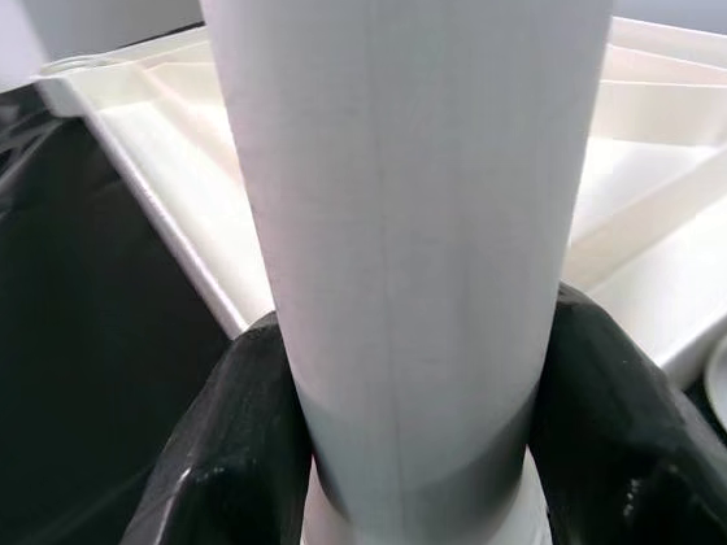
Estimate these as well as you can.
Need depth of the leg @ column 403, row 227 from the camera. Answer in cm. around 5.3 centimeters
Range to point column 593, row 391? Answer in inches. around 2.4 inches
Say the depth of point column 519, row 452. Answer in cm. around 7.3 centimeters
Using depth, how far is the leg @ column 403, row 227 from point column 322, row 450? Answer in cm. around 3.5 centimeters
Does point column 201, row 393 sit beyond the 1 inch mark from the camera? yes
